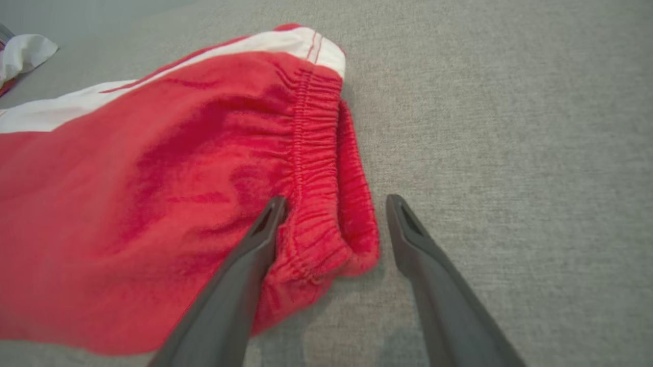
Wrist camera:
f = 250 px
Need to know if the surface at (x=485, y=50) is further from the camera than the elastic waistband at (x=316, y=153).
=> Yes
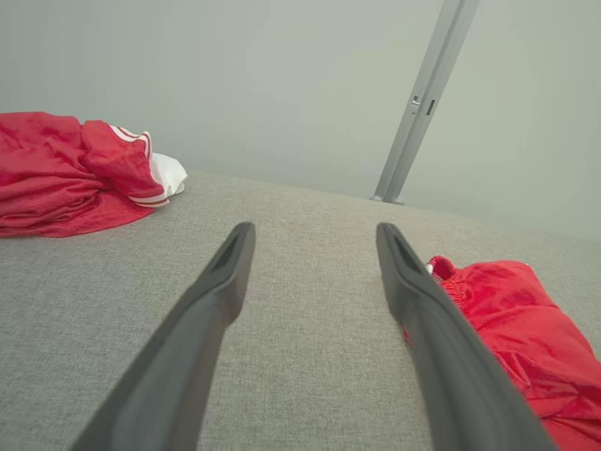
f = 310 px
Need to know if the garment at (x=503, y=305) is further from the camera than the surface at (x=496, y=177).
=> No
